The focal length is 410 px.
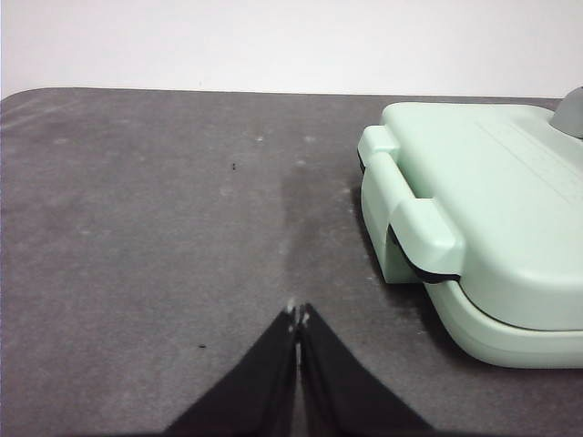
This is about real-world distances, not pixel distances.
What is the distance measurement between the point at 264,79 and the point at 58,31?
1.030 ft

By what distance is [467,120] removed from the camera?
352 mm

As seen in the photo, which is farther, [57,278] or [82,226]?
[82,226]

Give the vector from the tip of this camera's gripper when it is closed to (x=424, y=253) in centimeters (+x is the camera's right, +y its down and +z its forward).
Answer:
(6.8, -1.1, 10.4)

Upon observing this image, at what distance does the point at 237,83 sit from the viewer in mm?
684

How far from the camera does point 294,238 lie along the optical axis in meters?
0.35

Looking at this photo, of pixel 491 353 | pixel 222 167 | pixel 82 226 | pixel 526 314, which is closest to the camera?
pixel 526 314

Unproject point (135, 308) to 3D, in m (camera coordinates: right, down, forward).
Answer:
(-0.110, 0.060, 0.279)

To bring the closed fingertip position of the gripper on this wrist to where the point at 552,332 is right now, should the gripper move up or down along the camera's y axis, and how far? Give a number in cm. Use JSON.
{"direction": "down", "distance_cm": 2.7}

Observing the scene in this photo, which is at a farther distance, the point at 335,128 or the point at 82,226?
the point at 335,128

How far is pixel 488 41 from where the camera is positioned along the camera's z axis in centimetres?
67.8

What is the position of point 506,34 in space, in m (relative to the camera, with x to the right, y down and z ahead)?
(0.336, -0.300, 0.673)

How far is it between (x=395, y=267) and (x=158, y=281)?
17.0 cm

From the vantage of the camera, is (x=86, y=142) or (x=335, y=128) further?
(x=335, y=128)

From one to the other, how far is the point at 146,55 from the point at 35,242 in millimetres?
421

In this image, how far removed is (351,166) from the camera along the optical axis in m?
0.47

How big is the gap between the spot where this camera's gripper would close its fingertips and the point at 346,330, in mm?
156

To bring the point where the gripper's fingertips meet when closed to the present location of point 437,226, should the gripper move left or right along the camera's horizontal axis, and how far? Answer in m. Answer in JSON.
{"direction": "right", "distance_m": 0.077}

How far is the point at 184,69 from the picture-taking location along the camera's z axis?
66.5cm

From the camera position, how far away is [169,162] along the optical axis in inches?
18.10

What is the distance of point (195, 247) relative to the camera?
0.34 meters

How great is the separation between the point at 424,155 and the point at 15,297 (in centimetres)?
30.0

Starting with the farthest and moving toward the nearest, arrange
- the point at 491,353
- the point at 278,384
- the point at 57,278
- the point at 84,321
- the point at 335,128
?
1. the point at 335,128
2. the point at 57,278
3. the point at 84,321
4. the point at 491,353
5. the point at 278,384

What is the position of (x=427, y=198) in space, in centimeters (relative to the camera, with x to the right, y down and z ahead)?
(8.3, -1.3, 26.6)

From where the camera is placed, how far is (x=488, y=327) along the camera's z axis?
0.691ft

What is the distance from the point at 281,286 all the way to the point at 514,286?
0.16m

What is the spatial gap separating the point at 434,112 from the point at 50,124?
1.555ft
